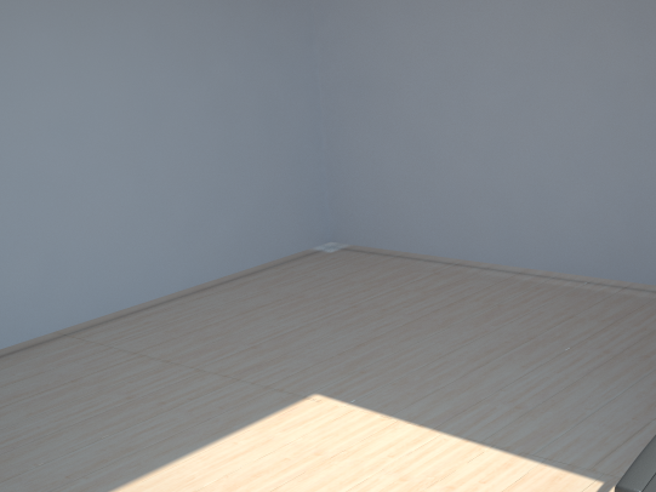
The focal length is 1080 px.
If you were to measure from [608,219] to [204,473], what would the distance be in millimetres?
3151

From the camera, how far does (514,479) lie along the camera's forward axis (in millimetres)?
4063

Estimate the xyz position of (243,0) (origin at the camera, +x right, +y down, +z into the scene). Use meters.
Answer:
(-0.55, -1.61, 7.07)

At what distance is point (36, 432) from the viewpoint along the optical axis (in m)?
4.92

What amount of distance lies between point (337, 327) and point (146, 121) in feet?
5.76

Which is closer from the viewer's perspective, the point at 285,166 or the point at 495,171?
the point at 495,171

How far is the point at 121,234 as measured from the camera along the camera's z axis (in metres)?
6.54

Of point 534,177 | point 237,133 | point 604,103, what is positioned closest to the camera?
point 604,103

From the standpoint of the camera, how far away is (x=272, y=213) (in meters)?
7.47

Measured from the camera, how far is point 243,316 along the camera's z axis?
6.41 m

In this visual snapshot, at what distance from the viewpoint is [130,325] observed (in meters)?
6.41

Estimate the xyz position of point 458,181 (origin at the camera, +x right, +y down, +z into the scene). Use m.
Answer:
(0.86, -0.43, 7.05)

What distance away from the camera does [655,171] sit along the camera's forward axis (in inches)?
240

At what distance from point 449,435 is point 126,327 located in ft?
8.31

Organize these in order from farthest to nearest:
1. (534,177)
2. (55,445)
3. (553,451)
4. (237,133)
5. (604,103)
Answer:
(237,133) > (534,177) > (604,103) > (55,445) > (553,451)

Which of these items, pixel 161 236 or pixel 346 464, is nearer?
pixel 346 464

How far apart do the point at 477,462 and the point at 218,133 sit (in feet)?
11.4

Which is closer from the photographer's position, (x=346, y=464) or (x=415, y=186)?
(x=346, y=464)

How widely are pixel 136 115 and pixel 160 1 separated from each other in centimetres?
71

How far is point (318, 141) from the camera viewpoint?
25.4ft

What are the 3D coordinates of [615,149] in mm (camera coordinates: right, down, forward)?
(1693, -568, 6237)

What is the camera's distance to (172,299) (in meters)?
6.89

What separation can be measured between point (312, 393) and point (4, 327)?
1940 mm
